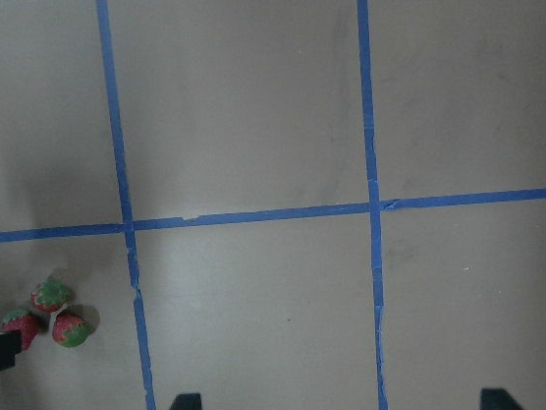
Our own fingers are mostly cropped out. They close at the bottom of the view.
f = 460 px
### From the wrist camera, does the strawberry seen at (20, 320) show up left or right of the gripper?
Left.

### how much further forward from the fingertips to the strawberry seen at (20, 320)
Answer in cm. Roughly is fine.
27 centimetres.

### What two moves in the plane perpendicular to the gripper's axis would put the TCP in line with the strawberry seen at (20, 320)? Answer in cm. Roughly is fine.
29 centimetres left, 5 centimetres down.

